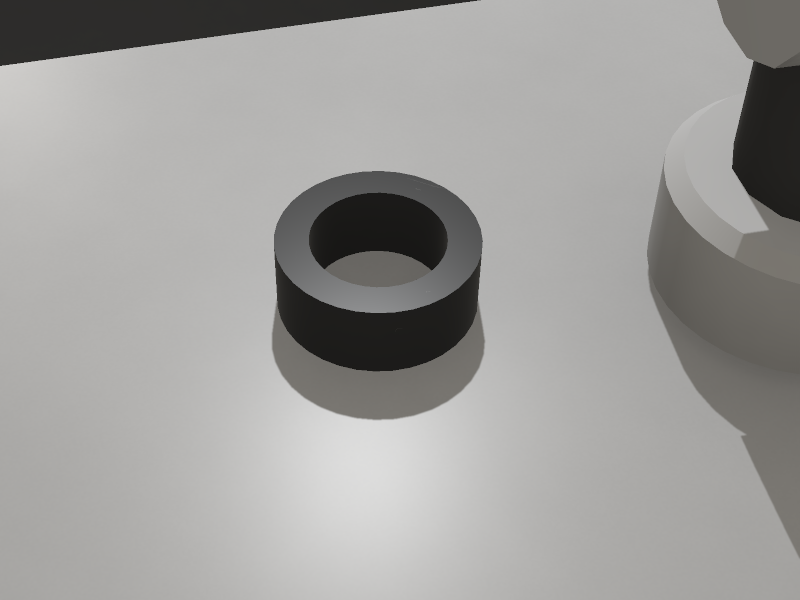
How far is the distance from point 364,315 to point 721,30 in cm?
17.3

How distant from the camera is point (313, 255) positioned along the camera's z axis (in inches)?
13.04

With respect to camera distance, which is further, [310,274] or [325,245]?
[325,245]

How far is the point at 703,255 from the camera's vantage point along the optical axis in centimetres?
30.8

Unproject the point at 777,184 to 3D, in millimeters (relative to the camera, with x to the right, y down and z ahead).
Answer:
(81, -25, 302)

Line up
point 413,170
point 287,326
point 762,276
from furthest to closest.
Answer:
point 413,170 → point 287,326 → point 762,276

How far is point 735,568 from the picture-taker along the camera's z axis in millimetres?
282

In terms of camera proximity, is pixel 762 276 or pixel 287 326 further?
pixel 287 326

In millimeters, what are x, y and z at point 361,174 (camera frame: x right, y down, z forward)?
(-9, -30, 337)

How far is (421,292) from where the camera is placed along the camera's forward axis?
309mm

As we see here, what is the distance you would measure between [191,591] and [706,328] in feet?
0.425

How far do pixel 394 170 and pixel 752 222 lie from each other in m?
0.103

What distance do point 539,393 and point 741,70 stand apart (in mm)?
141

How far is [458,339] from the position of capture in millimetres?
324

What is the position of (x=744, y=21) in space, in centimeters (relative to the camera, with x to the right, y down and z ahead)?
(6.9, -5.6, 27.9)

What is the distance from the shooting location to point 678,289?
0.322 metres

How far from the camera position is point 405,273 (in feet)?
1.117

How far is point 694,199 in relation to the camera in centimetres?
31.0

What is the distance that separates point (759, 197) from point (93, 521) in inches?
6.26

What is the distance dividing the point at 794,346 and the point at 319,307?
0.105 m

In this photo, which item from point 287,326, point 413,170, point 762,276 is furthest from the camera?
point 413,170

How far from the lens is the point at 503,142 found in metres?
0.377
